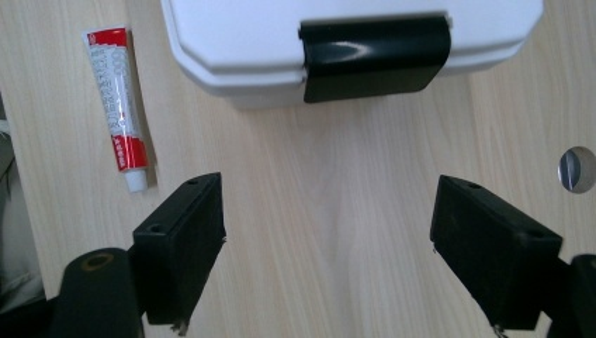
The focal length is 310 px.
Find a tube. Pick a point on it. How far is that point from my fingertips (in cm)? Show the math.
Where the fingertips would meet: pixel (321, 186), depth ≈ 11.2 cm
Tube: pixel (106, 41), depth ≈ 24.1 cm
Forward = object depth − fingertip depth = 24.1 − 11.2 = 12.9 cm
Right of the fingertips ≈ -16.1 cm
Down from the fingertips ≈ -10.8 cm
Total distance = √(forward² + right² + down²) = √(12.9² + (-16.1)² + (-10.8)²) = 23.3 cm
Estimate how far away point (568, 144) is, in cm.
32.2
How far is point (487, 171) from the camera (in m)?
0.307
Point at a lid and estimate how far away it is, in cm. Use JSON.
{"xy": [135, 176], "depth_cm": 23.9}
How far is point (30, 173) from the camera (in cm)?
24.3
